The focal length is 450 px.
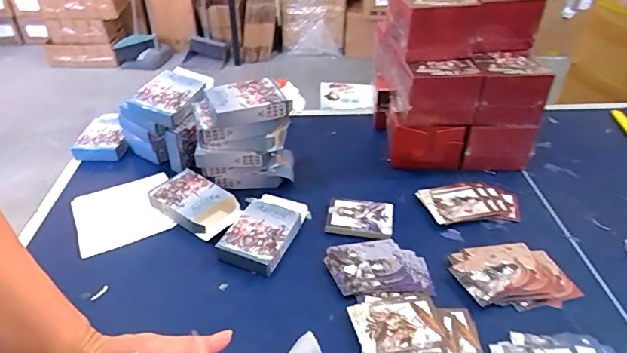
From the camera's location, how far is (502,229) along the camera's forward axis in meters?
0.642

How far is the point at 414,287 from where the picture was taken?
54.8cm

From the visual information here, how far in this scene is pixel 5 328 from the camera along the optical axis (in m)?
0.340

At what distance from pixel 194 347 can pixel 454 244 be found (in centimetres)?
39.3

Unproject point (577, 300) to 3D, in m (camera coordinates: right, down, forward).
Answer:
(0.318, 0.149, 0.540)

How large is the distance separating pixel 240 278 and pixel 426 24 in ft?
1.659

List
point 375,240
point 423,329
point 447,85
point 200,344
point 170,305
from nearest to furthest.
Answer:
1. point 200,344
2. point 423,329
3. point 170,305
4. point 375,240
5. point 447,85

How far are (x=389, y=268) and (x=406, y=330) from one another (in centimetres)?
9.2

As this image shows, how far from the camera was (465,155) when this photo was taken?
73.9 cm

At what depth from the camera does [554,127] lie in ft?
2.910

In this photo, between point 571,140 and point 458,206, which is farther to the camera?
point 571,140

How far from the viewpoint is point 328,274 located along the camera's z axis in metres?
0.564

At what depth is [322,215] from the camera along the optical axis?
0.662 metres

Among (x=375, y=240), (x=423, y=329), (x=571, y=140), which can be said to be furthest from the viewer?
(x=571, y=140)

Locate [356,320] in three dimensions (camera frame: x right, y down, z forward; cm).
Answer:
(4.9, 16.1, 50.3)

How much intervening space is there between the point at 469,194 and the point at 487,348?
0.856ft

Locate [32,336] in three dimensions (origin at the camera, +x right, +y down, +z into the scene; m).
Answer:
(-0.213, 0.121, 0.340)

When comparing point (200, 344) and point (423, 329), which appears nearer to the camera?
point (200, 344)

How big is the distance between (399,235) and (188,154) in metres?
0.360

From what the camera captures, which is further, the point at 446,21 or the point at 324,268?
the point at 446,21

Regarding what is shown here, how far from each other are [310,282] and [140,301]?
208 millimetres

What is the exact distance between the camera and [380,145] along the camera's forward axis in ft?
2.723

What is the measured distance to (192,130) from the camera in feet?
2.371
